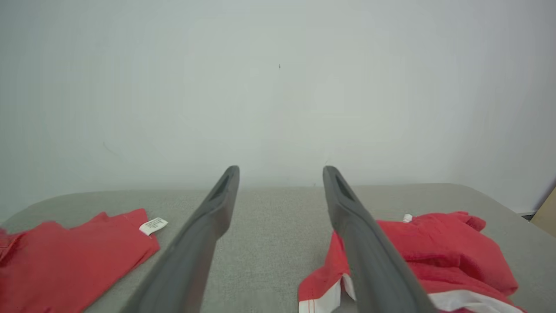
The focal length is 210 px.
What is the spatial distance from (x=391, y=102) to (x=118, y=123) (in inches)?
27.46

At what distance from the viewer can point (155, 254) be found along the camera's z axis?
26.5 centimetres

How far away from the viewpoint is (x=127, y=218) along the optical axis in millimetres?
310

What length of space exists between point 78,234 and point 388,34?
704 millimetres

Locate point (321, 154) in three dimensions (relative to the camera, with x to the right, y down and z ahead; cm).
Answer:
(13.1, 1.2, 60.9)

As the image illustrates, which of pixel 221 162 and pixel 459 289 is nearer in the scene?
pixel 459 289

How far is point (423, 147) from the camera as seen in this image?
2.202 feet

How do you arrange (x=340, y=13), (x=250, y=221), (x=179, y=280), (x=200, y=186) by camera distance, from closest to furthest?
(x=179, y=280), (x=250, y=221), (x=340, y=13), (x=200, y=186)

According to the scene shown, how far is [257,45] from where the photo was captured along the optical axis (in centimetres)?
47.1

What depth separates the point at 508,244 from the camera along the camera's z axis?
35.2 centimetres

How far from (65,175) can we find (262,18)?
0.600 metres

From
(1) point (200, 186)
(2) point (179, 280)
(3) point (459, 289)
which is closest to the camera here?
(2) point (179, 280)

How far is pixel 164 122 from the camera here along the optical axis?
0.497 meters

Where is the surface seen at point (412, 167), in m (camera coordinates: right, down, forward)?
(0.455, 0.057, 0.696)

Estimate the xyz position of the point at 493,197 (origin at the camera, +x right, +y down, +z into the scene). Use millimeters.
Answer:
(936, 202, 858)

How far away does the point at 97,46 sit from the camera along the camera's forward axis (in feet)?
1.368

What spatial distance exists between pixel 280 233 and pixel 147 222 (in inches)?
7.69

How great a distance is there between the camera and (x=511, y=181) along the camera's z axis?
84.2cm

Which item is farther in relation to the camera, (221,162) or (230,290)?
(221,162)

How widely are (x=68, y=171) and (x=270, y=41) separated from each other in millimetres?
578

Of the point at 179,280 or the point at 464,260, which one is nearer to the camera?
the point at 179,280

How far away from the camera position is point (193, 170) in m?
0.553

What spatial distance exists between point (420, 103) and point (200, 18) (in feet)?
2.035
